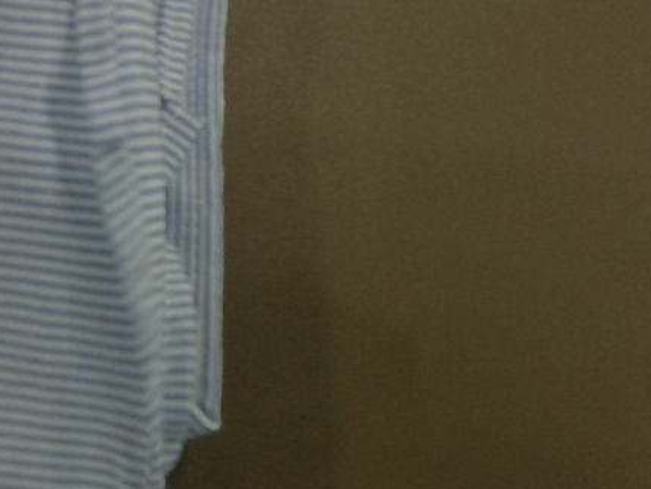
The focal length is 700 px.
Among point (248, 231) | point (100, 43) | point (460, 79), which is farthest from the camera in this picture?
point (460, 79)

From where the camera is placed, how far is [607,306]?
209mm

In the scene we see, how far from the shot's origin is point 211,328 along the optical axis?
159mm

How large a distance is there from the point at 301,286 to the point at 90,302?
0.05 meters

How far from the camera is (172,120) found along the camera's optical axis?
0.516 ft

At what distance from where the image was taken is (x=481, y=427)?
194 millimetres

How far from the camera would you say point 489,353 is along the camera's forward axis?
195 mm

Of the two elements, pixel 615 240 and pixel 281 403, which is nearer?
pixel 281 403

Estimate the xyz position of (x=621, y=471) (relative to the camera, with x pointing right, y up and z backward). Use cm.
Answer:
(8.5, -6.5, -21.0)

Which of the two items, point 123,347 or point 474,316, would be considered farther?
point 474,316

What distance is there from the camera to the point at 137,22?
0.492 ft

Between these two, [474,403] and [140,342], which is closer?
[140,342]

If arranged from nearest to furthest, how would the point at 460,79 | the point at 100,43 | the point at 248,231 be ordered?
the point at 100,43 → the point at 248,231 → the point at 460,79

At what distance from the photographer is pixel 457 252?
19.2 centimetres

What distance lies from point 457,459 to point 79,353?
0.337 ft

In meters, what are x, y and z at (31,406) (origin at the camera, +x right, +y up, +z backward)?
(-0.061, -0.034, -0.145)

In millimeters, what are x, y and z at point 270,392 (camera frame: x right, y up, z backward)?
(-13, -36, -173)

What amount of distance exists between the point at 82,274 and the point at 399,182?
0.275 feet

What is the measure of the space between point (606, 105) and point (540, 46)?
0.090ft

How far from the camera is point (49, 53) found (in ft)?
0.48

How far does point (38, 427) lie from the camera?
145 millimetres

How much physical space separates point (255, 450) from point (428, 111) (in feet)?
0.32
